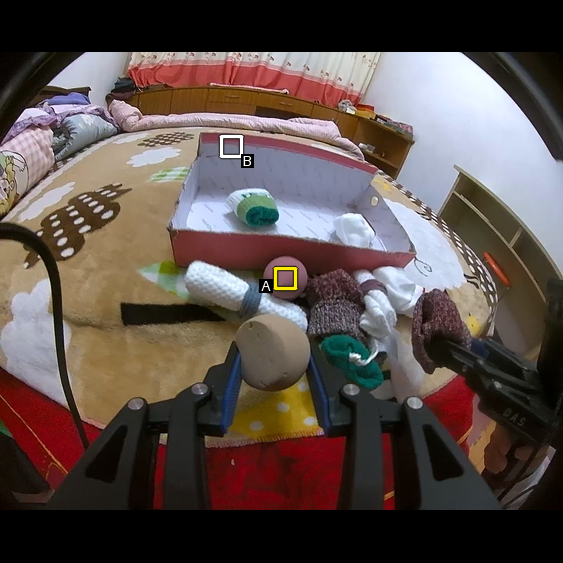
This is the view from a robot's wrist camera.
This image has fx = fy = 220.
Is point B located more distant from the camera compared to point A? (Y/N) Y.
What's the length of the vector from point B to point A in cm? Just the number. 21.1
